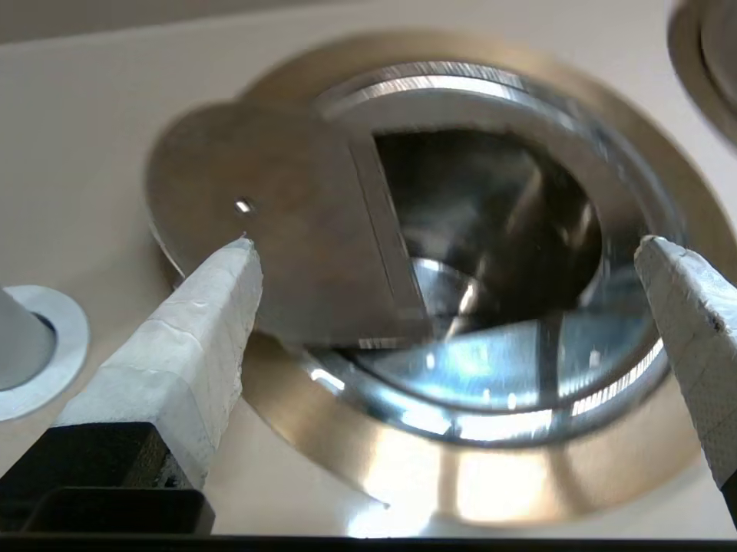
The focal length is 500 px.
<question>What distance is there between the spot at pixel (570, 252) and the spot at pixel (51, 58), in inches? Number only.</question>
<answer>12.7</answer>
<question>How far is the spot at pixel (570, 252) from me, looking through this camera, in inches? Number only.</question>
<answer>10.4</answer>
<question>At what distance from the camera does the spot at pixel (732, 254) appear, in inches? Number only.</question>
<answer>10.8</answer>
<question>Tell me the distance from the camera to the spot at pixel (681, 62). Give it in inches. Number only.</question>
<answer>14.3</answer>
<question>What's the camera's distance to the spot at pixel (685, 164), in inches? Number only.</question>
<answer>12.0</answer>
